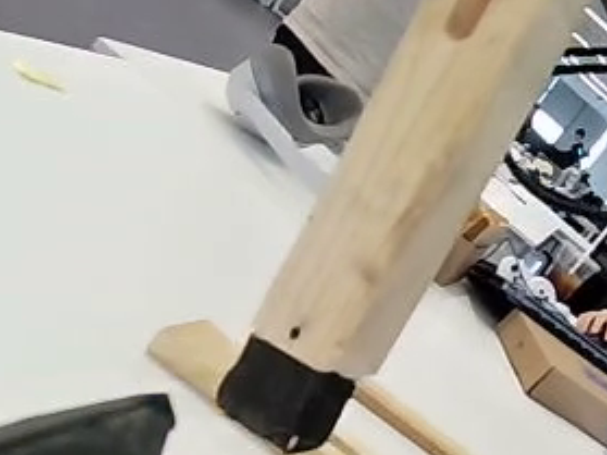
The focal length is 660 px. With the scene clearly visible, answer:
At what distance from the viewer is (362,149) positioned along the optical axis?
0.240 m

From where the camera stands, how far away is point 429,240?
22.3cm

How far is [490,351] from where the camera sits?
2.760 feet

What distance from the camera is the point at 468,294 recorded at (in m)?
1.010

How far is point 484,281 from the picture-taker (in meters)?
0.981

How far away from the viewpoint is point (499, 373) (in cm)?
79.1

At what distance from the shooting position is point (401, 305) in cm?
22.4
